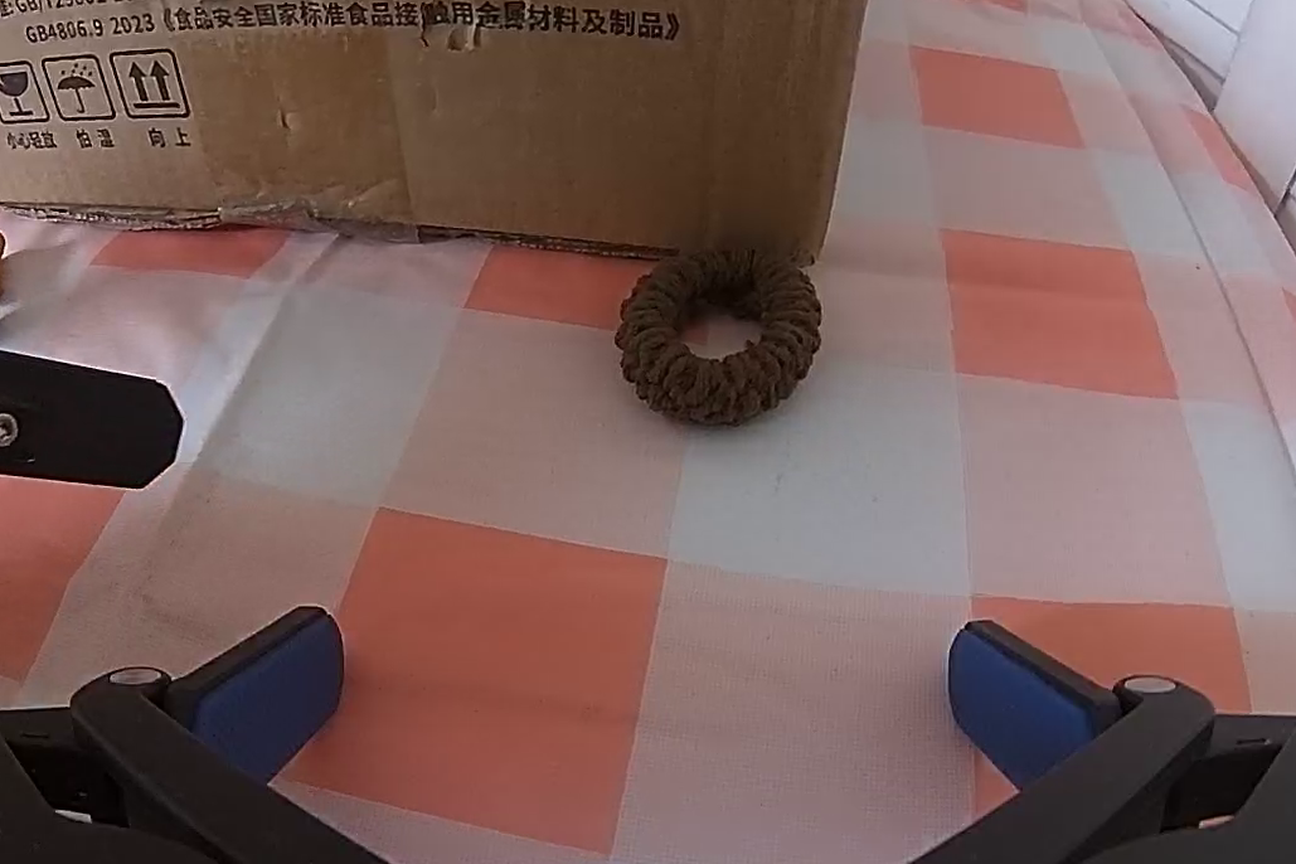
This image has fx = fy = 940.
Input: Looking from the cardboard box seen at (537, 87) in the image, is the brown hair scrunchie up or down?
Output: down
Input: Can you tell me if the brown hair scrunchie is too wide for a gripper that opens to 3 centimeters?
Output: yes
